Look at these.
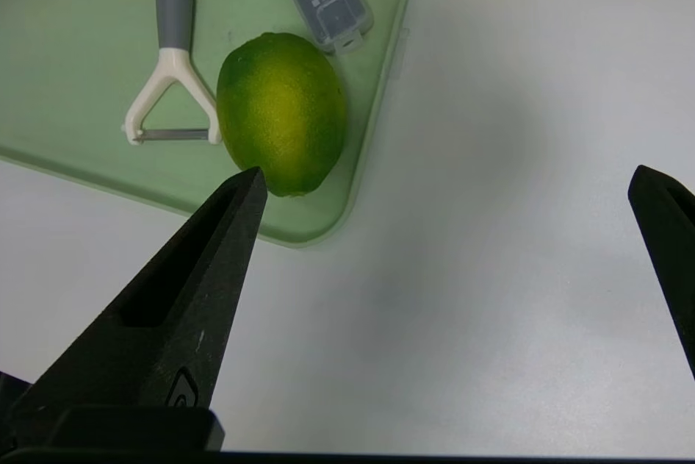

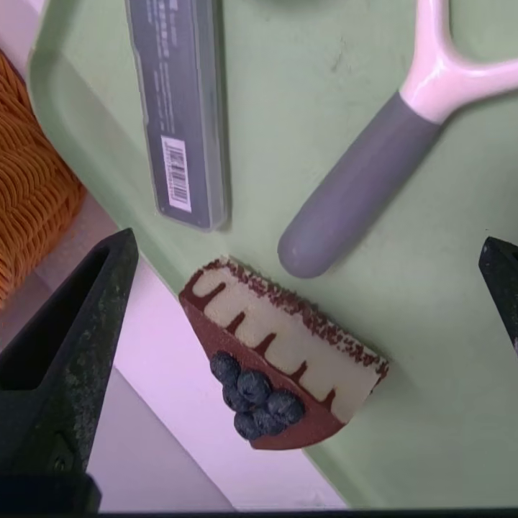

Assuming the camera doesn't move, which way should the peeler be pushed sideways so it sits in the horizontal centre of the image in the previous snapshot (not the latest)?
Right.
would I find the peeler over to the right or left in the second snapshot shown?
Right.
